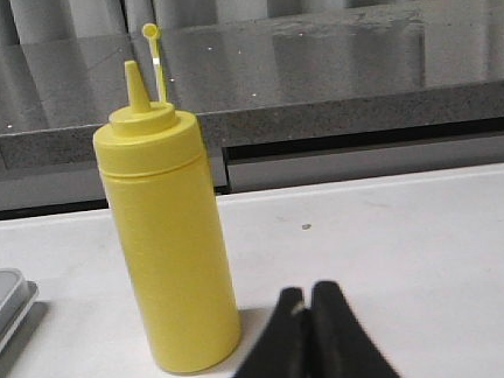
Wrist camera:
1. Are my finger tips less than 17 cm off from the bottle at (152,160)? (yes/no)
no
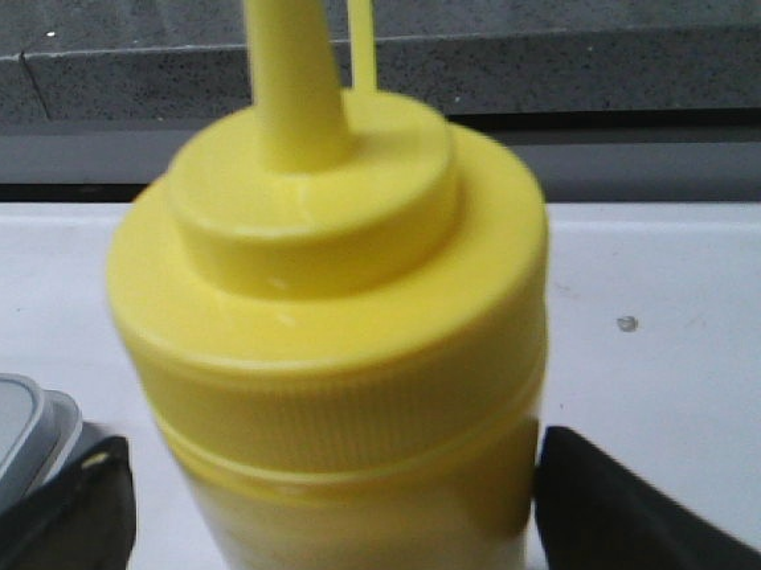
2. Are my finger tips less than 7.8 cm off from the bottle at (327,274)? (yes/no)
yes
